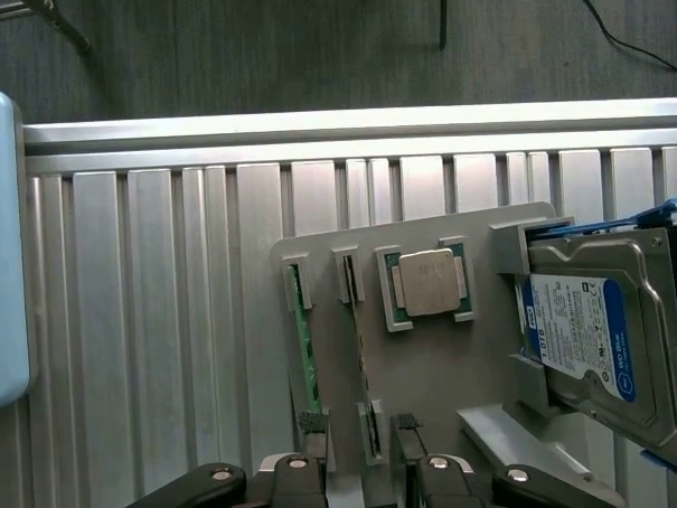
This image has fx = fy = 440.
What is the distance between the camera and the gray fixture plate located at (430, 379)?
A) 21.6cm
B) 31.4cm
B)
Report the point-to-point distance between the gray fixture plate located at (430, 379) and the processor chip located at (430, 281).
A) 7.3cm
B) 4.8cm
A)
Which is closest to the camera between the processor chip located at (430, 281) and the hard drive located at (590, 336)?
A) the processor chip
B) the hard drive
B)
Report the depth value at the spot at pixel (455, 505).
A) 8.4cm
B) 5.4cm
A)
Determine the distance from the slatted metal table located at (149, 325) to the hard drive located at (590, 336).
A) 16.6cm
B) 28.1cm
B)
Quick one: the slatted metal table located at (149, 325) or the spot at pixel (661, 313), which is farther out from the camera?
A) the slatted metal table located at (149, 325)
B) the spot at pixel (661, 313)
A)
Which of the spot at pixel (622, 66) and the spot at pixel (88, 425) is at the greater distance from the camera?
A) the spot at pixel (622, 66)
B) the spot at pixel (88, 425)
A)
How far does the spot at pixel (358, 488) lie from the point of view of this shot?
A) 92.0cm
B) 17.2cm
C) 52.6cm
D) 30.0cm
D)
